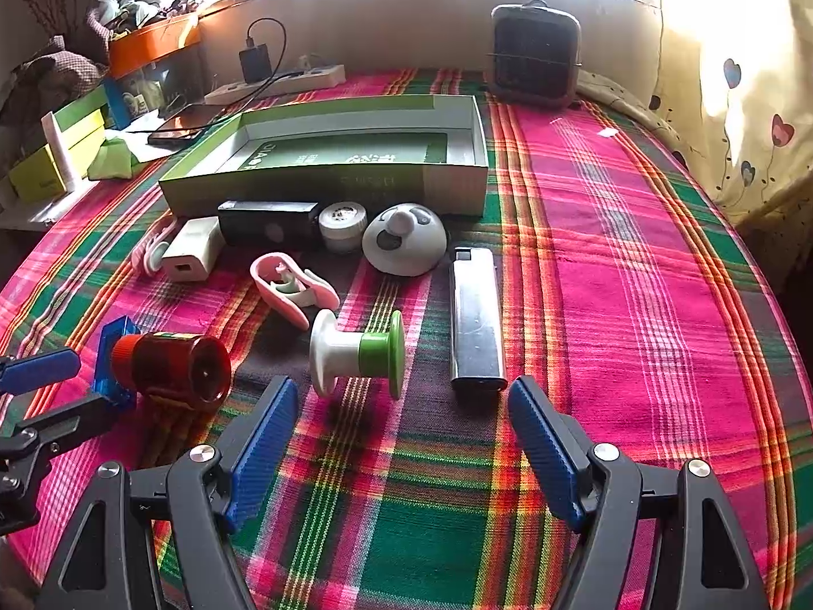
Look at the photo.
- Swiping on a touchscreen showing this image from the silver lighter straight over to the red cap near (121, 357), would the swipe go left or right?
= left
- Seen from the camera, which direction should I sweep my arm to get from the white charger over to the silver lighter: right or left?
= right
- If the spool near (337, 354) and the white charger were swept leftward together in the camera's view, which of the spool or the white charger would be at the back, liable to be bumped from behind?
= the spool
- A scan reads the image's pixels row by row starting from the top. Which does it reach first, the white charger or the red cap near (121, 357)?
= the white charger
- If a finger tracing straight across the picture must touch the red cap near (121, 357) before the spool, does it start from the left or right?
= left
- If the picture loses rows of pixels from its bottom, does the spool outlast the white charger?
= no
